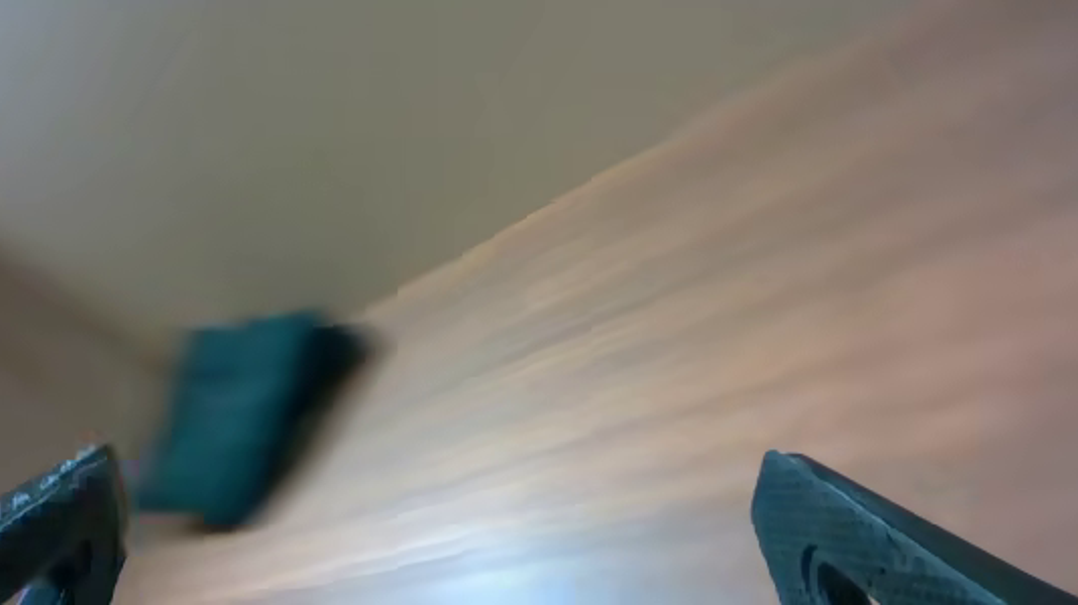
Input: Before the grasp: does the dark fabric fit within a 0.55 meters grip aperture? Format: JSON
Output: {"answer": true}
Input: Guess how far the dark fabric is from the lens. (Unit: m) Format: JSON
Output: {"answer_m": 0.671}
